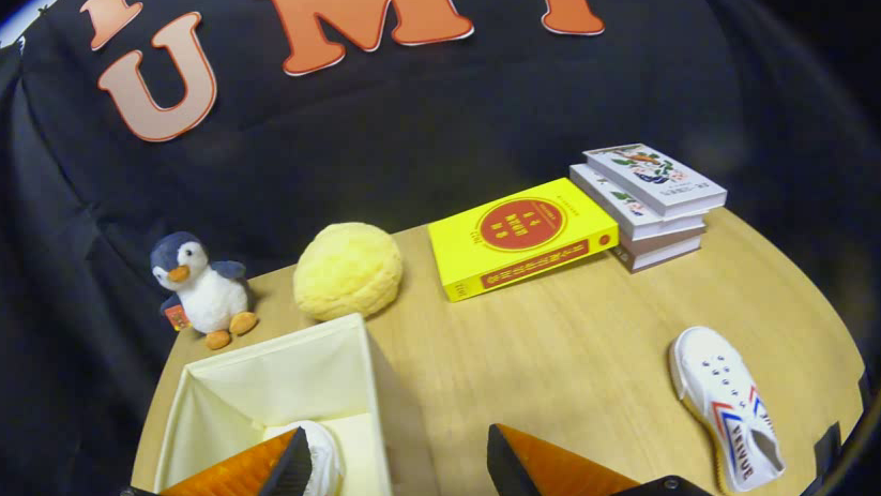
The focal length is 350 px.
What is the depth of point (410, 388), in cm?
39.9
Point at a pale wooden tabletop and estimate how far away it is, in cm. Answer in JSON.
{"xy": [587, 352], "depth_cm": 35.8}
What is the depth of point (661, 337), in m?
0.330
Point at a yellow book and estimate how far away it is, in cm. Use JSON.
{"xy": [520, 237], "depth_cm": 47.2}
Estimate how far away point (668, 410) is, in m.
0.259
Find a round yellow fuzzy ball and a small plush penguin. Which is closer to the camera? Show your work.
Round yellow fuzzy ball: pixel (348, 269), depth ~ 45.7 cm
Small plush penguin: pixel (201, 288), depth ~ 53.3 cm
Compare the depths: 45.7 < 53.3
Closer to the camera: round yellow fuzzy ball
